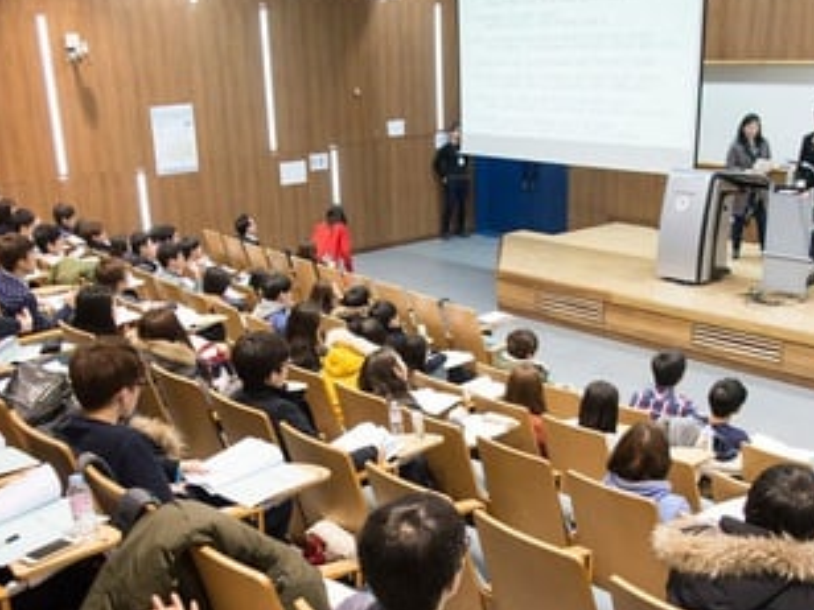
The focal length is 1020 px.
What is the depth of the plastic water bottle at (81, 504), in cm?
312.1
